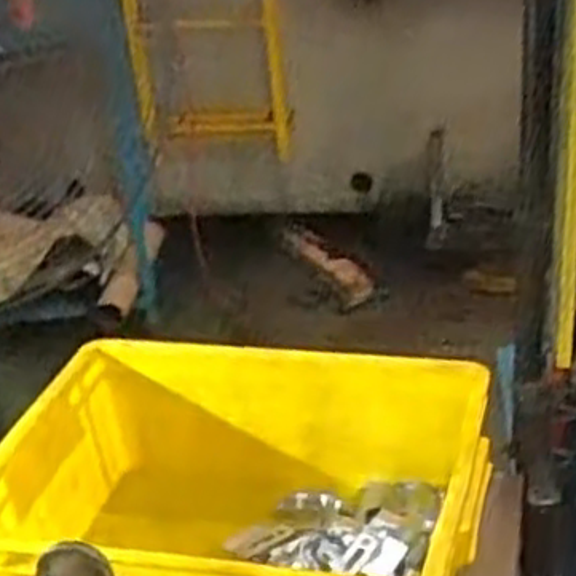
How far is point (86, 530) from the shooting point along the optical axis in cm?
86.7

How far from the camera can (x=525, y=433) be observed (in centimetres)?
102.8

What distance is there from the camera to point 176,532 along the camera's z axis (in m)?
0.907

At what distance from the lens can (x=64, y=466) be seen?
2.827ft

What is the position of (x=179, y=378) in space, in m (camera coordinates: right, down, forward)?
(-0.090, 0.076, 0.905)

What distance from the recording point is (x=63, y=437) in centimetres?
85.8

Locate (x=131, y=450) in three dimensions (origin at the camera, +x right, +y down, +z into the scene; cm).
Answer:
(-13.8, 14.4, 95.6)

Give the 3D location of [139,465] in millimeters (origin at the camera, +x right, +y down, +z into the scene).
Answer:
(-132, 158, 962)

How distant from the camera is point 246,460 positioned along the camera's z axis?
96.0cm

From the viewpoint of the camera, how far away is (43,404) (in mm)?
863

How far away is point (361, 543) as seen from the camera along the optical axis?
76.2cm

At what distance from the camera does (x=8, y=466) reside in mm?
802

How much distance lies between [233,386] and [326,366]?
8.0 centimetres
